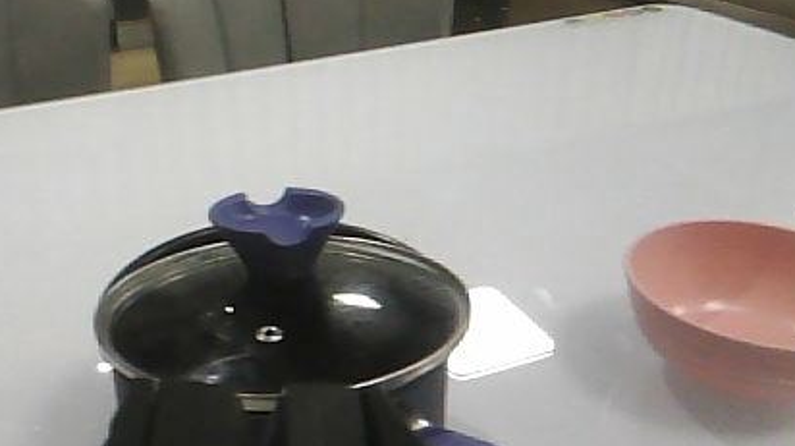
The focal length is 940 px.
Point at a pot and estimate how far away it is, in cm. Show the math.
Pixel: (276, 296)
Edges: (104, 289), (467, 312)
Apparent size = √((467 - 104)² + (312 - 289)²) = 364 px
Real size ≈ 16.9 cm
Distance = focal length × real size / apparent size = 940 × 16.9 / 364 = 43.6 cm
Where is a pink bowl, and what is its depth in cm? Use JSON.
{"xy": [765, 313], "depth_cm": 54.8}
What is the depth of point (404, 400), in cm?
38.4
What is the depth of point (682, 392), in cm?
51.0
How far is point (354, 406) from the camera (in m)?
0.111
